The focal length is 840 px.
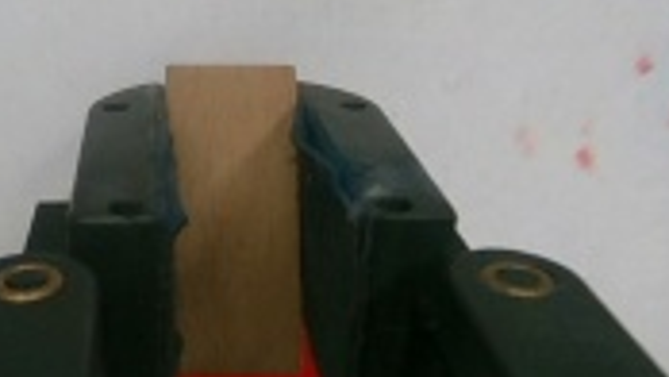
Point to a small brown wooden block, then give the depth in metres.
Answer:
(236, 236), 0.105 metres

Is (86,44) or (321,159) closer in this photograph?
(321,159)

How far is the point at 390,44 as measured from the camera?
0.215m

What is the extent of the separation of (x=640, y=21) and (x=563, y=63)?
0.076 feet

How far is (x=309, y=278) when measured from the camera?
0.102 metres

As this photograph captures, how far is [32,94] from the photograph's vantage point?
19.9 centimetres

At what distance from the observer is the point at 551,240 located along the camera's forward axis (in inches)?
8.03

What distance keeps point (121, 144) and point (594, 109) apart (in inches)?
5.86

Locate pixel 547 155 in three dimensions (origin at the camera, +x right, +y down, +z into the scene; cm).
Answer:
(4.9, -0.8, 21.0)

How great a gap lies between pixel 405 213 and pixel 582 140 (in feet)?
0.451

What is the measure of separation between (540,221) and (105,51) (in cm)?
11.2

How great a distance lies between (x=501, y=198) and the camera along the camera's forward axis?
8.09 inches

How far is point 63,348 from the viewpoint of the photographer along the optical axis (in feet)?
0.216

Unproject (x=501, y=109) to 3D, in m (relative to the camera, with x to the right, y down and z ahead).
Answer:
(0.039, -0.019, 0.213)

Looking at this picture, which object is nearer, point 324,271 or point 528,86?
point 324,271

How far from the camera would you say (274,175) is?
10.6 centimetres

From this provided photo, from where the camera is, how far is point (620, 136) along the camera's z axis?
8.43 inches

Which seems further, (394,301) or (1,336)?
(394,301)
